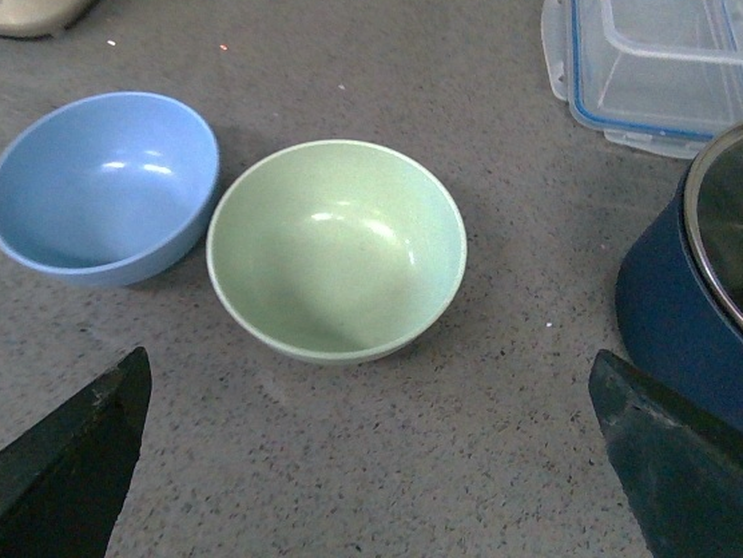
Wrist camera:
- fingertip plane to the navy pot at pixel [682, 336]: 12 cm
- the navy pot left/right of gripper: Right
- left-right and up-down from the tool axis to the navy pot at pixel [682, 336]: Right: 16 cm, down: 9 cm
